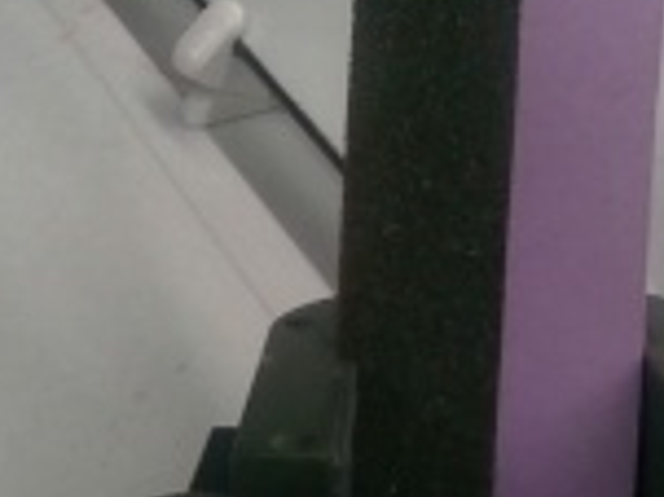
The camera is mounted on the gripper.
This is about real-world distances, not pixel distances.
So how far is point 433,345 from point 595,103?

1.0 inches

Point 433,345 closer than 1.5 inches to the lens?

nope

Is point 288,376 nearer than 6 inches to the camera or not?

yep

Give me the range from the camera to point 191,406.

8.2 inches

